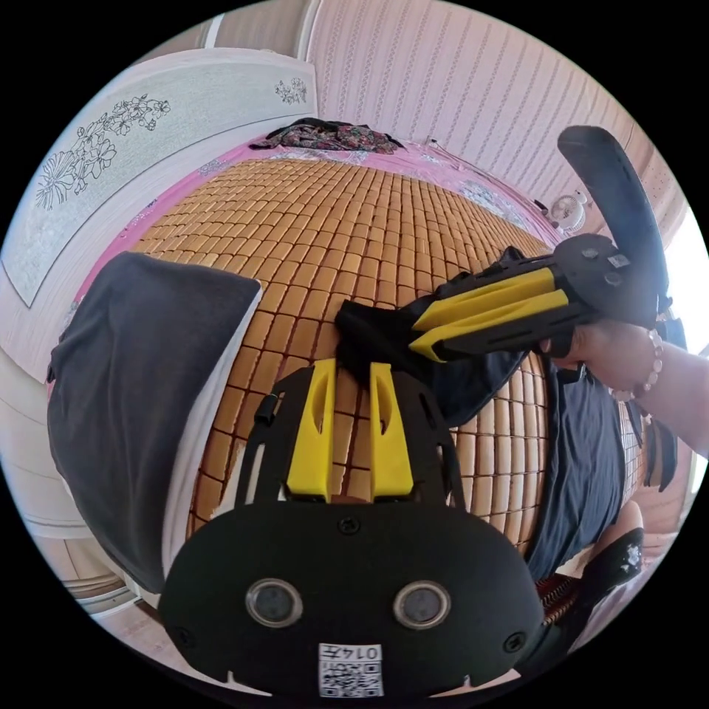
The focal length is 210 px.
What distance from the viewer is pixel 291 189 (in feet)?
0.897

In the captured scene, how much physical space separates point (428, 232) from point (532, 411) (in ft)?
0.909

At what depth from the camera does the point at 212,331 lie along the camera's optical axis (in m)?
0.112

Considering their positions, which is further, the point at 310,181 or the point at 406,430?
the point at 310,181

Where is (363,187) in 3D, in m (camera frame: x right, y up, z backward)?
(0.013, 0.324, -0.308)

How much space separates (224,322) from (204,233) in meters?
0.214

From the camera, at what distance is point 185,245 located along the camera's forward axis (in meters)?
0.193

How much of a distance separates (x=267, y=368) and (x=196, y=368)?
56 mm

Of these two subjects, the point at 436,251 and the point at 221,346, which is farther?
the point at 436,251

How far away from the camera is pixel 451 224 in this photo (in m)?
0.295

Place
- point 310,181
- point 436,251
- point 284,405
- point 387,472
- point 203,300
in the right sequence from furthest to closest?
point 310,181 > point 436,251 > point 203,300 > point 284,405 > point 387,472

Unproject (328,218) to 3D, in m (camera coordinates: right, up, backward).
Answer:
(-0.039, 0.194, -0.243)

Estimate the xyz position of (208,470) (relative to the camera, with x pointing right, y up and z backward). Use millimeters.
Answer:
(-106, -78, -113)

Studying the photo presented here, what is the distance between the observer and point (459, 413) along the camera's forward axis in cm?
14.9

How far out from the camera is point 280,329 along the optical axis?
0.546 ft

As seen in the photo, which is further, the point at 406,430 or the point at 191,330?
the point at 191,330

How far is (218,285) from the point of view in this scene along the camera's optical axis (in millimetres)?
118

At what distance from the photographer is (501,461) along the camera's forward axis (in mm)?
143

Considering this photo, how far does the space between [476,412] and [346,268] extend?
0.611 feet

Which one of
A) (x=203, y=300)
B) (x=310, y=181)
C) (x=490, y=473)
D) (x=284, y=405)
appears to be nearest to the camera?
(x=284, y=405)

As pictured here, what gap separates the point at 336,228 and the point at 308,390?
0.234 metres

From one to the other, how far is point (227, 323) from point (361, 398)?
10.7 centimetres

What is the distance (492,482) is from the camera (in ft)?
0.443
